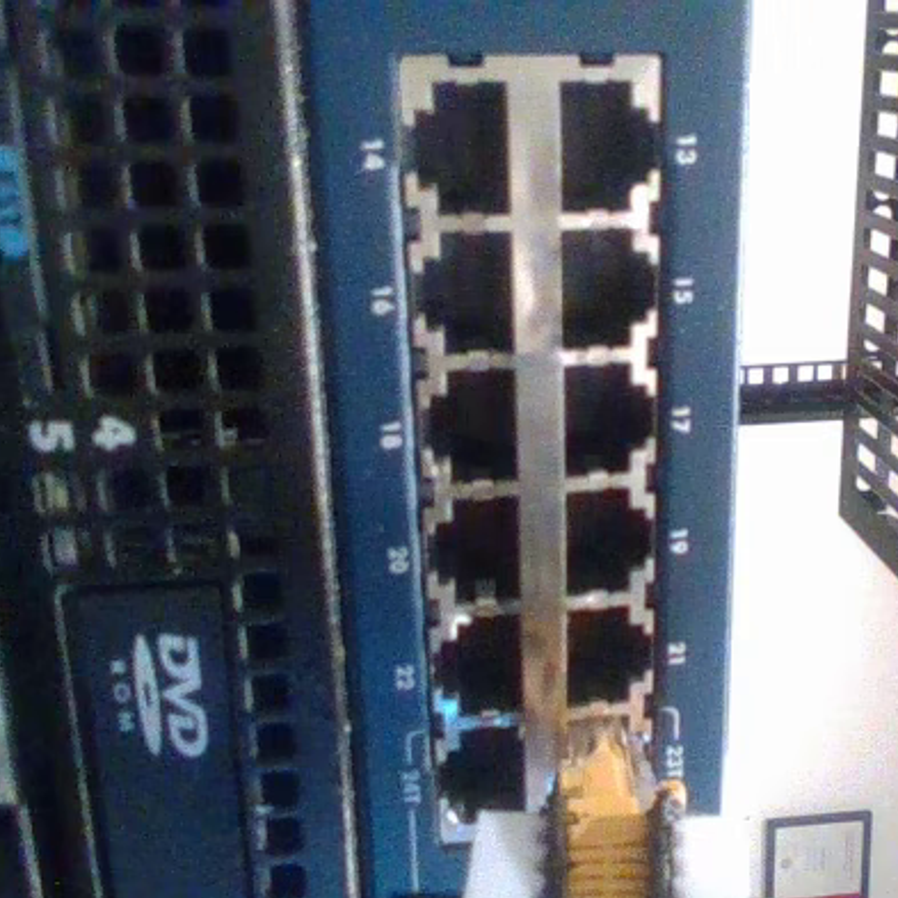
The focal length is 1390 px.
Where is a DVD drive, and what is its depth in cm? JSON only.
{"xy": [172, 803], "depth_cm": 14.7}
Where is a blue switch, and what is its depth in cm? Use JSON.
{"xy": [366, 458], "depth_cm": 14.7}
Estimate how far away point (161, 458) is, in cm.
13.4
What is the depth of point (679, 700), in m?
0.167
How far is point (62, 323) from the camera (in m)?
0.127
